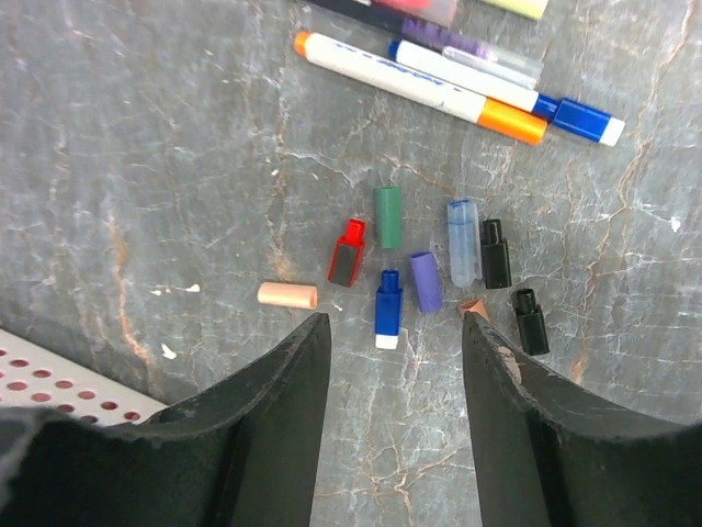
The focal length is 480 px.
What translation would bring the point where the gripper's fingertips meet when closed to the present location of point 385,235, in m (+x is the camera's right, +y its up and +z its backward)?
(0.004, 0.033, -0.088)

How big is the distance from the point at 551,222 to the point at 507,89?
0.067m

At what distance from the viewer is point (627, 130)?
0.672 ft

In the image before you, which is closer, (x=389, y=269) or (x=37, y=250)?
(x=389, y=269)

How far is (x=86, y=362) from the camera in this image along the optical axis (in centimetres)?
31.7

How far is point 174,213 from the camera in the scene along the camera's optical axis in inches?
10.78

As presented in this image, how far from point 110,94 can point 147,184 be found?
0.163 feet

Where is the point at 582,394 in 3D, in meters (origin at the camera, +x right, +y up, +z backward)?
(0.042, -0.024, -0.082)

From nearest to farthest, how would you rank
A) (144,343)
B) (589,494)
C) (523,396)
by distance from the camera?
(589,494)
(523,396)
(144,343)

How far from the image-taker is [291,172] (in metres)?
0.251

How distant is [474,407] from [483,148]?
142mm

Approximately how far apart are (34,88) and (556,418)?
0.313 metres

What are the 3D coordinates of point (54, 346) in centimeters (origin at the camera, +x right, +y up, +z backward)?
(-18.7, -5.3, -32.0)

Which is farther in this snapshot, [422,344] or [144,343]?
[144,343]

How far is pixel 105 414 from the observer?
28.2 centimetres

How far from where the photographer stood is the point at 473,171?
22.7 centimetres

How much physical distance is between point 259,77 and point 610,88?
0.168 m

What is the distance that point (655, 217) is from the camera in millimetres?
211

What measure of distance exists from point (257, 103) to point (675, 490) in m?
0.243

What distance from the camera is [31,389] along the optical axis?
282mm

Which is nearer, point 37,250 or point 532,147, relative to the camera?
point 532,147

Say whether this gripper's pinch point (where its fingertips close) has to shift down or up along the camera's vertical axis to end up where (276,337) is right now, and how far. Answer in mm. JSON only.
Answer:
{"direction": "down", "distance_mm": 24}

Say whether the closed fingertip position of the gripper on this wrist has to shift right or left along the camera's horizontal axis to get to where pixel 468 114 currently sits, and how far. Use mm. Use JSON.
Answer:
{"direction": "right", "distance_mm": 40}

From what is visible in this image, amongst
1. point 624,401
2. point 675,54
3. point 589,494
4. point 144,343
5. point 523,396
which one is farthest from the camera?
point 144,343

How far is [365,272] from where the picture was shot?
25.5 cm

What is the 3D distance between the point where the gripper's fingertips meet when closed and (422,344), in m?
0.114

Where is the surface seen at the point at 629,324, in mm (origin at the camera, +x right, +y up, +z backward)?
(141, -31, -226)
